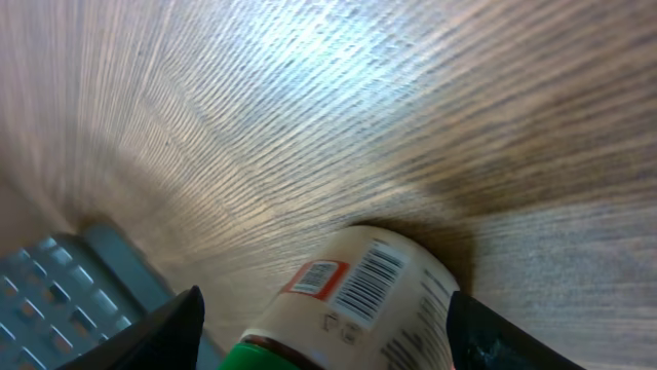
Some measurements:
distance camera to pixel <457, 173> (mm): 104
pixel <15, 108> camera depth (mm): 336
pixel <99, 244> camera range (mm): 350
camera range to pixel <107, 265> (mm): 345
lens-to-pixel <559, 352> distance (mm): 117
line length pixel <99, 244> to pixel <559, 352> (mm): 399
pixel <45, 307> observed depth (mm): 298
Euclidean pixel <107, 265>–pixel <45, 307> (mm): 59
